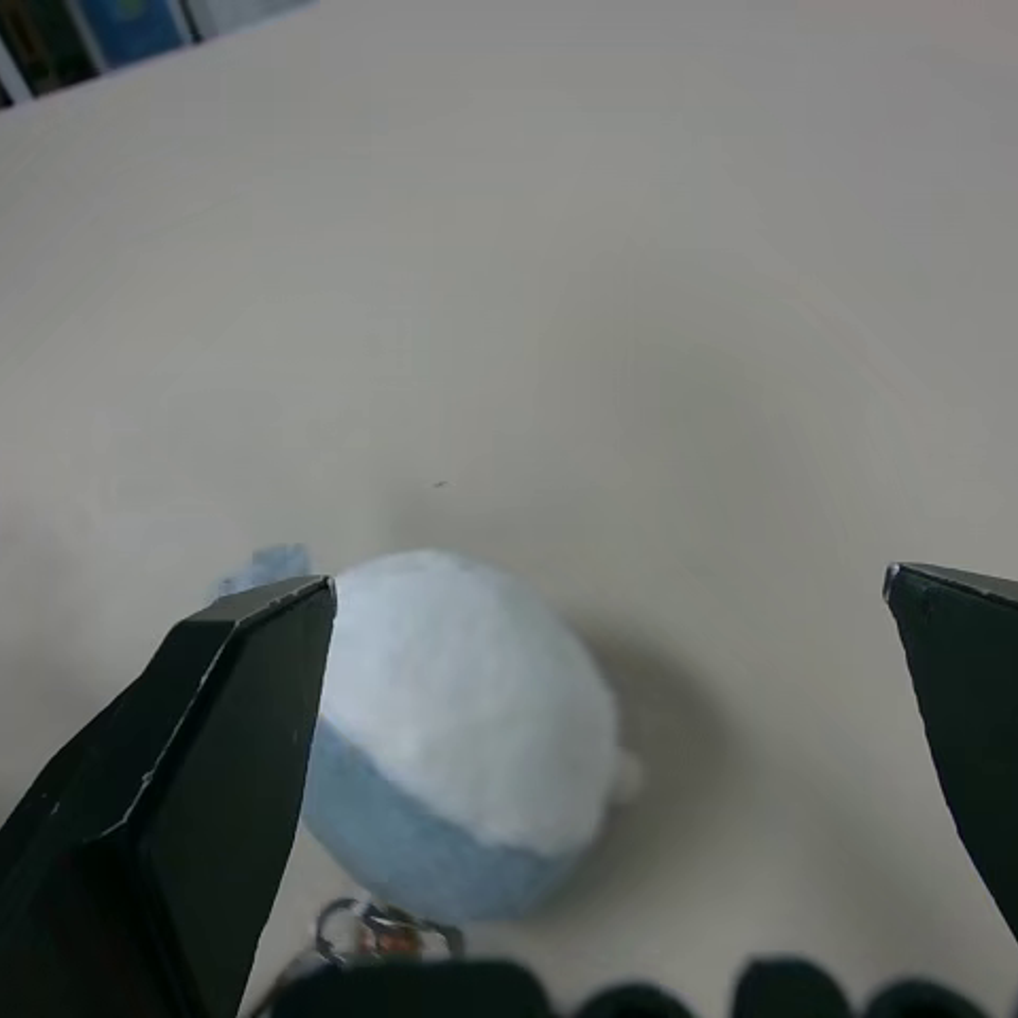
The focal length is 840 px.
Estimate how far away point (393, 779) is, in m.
0.154
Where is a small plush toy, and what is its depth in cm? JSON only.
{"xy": [469, 764], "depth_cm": 15.6}
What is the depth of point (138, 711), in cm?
6.8
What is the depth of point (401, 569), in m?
0.175
